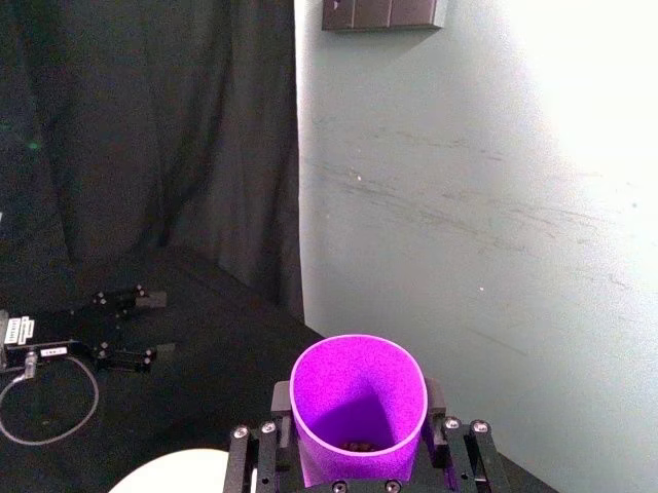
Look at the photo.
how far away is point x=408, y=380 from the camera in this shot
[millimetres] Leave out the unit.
155
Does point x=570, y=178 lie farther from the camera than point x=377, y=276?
no
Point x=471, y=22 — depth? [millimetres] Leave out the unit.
653
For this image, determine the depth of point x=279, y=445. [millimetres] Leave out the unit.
133
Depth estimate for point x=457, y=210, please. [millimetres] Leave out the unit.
740
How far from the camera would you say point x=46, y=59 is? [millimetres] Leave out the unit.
678
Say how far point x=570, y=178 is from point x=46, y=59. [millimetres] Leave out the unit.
866
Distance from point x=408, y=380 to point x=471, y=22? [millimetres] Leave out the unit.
681
